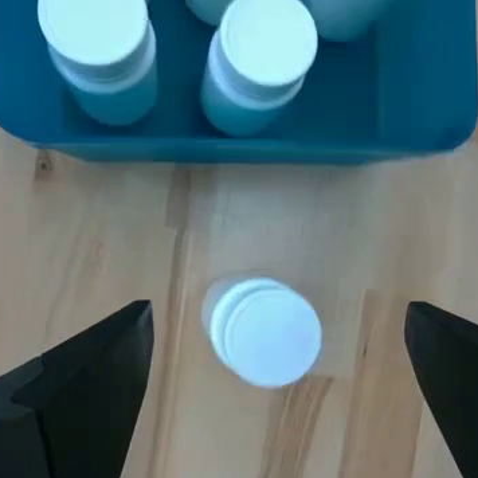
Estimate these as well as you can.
Would the centre of the photo get closer to the white pill bottle @ (97,30) if the white pill bottle @ (97,30) were nudged slightly rightward? yes
If the frame stays fixed, which way must the picture move to put the teal-blue basket @ (383,106) in the centre, right or left? left
If the next step is backing off from the white pill bottle @ (97,30), which way, left or right in the camera image, should the gripper head? right
If air were blown at the teal-blue basket @ (383,106) from the photo's middle outward, which way would the teal-blue basket @ (383,106) be pushed, left or right? right
